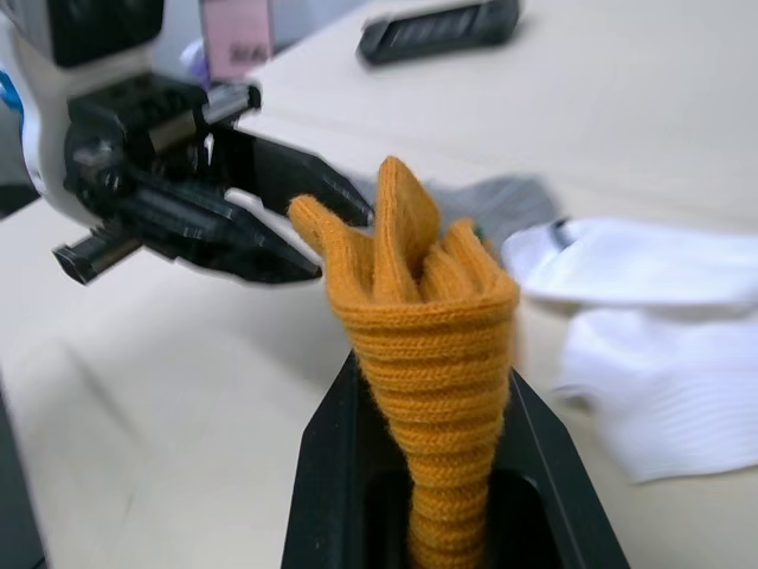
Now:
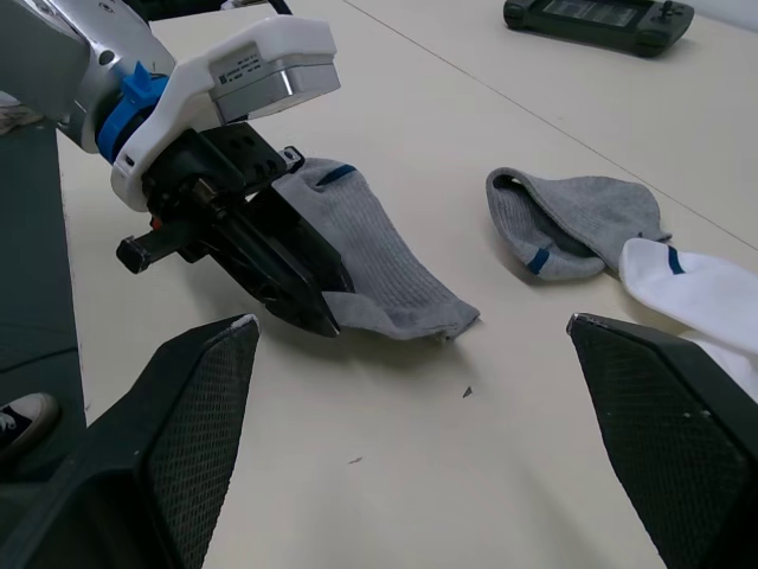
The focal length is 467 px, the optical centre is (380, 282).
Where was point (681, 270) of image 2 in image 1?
[566, 245]
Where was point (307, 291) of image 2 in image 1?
moved
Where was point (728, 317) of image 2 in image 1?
[616, 275]
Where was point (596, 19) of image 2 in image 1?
[437, 37]
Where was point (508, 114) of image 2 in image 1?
[385, 151]
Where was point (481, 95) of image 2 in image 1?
[357, 142]
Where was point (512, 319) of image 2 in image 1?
hidden
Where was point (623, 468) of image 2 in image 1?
on the gripper
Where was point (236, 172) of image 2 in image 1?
moved
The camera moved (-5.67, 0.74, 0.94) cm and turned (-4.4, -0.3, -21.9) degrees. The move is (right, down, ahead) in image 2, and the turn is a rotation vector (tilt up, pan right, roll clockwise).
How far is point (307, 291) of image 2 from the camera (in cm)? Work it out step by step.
Same point in image 1: it moved, so can't triangulate
Depth by eye ≈ 21.0 cm
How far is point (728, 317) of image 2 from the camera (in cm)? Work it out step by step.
Same point in image 1: (616, 275)
Lens distortion: small
Corrected for the turn = (616, 275) rotated by (4.4, 0.3, 21.9) degrees = (611, 329)
Shift in x = 611 - 728 = -117 px
Pixels from centre = 611 - 380 = 231 px
Depth = (focal length · move right - pixels from centre · move ahead) / shift = (467 · (-5.67) - 231 · 0.94) / (-117) = (-2647.89 - 217.14) / (-117) = -2865.03 / (-117) = 24.5 cm
